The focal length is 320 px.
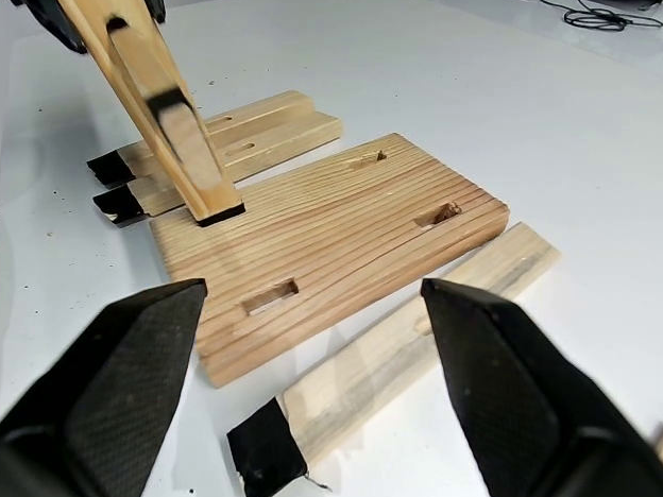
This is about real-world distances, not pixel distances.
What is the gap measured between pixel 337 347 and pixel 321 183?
135mm

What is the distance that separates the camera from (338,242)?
0.218m

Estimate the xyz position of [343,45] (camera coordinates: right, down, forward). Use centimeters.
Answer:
(1.9, -31.9, 53.0)

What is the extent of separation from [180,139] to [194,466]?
6.64 inches

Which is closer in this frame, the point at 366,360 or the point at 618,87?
the point at 366,360

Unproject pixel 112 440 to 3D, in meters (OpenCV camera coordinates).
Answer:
(-0.040, 0.035, 0.056)

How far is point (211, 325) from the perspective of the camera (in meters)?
0.178

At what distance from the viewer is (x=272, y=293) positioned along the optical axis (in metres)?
0.196

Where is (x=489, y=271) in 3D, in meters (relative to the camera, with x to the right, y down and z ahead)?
(0.100, 0.015, 0.205)

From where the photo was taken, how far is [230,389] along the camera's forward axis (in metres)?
0.176

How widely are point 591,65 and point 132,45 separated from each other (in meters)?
0.554

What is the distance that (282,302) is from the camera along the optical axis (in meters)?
0.189

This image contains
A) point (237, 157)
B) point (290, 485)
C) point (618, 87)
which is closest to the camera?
point (290, 485)

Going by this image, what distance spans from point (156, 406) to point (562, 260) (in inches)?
10.24

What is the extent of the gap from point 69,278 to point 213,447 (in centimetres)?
16.7

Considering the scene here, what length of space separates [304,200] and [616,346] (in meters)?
0.220

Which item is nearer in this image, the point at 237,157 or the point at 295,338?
the point at 295,338

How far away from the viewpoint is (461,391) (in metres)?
0.078

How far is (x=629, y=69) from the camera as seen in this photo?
0.440 metres

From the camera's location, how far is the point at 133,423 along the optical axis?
0.062m

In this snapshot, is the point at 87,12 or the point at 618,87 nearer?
the point at 87,12

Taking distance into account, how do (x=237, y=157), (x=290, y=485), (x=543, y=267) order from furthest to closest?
(x=237, y=157)
(x=543, y=267)
(x=290, y=485)

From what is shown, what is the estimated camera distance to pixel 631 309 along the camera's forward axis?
0.667 ft
